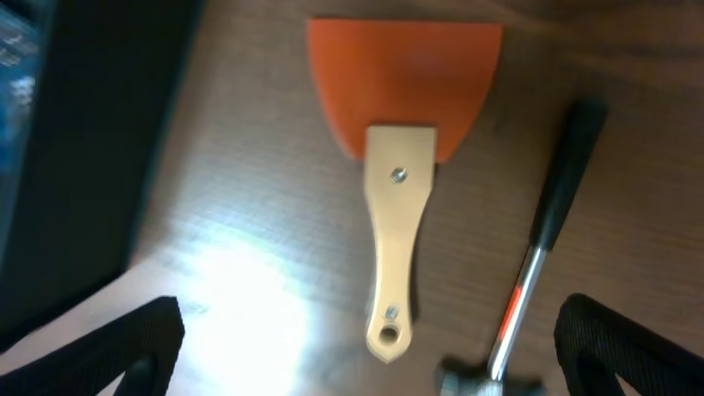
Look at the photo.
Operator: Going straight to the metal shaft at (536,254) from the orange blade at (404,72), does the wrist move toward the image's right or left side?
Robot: right
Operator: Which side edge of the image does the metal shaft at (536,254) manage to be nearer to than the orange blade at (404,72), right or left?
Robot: right
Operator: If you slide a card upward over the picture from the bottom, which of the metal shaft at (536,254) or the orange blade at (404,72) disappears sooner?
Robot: the metal shaft
